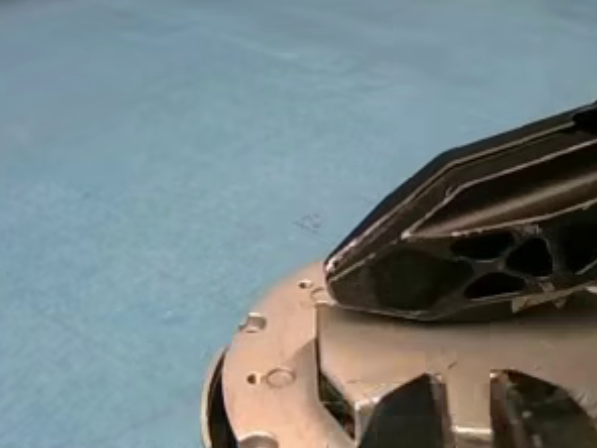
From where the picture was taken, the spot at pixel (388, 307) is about 13.6 cm away.
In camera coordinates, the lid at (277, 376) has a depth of 14.0 cm.
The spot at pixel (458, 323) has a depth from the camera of 13.7 cm.
